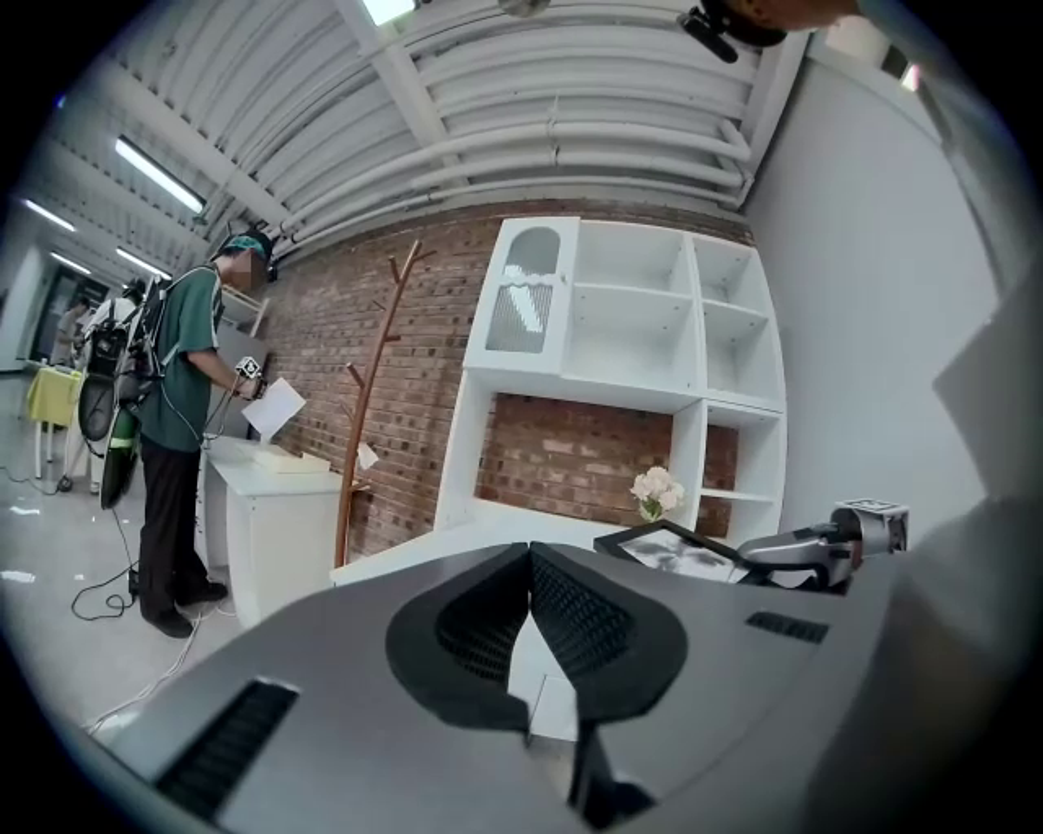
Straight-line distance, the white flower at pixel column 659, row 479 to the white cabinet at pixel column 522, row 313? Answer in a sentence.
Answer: My estimate is 63.1 cm.
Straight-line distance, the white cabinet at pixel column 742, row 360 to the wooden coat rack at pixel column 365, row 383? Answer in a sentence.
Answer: I get 133.4 cm.
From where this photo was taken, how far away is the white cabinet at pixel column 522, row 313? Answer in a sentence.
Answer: It's about 73.6 cm away.
